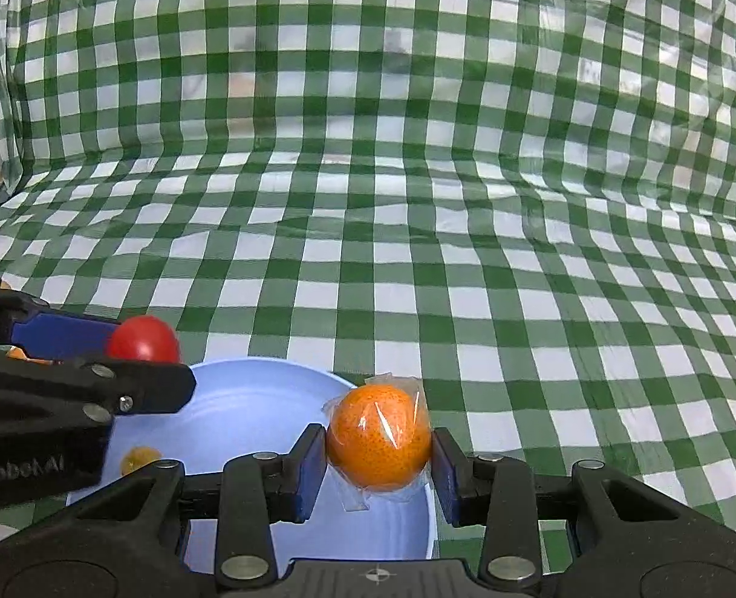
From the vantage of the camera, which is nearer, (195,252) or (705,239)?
(195,252)

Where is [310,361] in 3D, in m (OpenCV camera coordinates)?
(-0.039, 0.042, 0.306)

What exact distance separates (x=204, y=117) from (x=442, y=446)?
0.52m

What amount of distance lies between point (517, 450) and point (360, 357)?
0.12 metres

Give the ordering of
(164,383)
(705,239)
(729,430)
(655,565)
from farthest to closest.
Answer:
(705,239)
(729,430)
(164,383)
(655,565)

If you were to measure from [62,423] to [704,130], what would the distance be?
73.0 cm

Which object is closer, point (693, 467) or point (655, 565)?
point (655, 565)

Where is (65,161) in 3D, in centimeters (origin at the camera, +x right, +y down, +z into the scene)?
(-41.7, -19.8, 50.4)

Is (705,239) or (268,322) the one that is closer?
(268,322)

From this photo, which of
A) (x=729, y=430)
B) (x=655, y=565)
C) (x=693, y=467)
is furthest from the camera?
(x=729, y=430)

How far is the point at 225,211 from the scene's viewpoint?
438mm

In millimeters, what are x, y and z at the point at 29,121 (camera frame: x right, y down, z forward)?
(-468, -256, 461)

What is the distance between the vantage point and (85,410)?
0.288 feet

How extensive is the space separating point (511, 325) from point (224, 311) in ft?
0.73

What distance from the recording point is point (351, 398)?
0.443 ft

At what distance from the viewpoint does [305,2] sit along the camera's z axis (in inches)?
17.21

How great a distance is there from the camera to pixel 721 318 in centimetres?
37.7

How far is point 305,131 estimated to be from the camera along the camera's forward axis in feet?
1.72

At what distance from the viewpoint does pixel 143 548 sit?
0.06 m

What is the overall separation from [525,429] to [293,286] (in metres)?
0.20

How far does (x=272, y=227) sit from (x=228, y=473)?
345 mm

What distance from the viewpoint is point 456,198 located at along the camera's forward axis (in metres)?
0.46

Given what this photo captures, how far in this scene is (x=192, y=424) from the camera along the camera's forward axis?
0.26 m
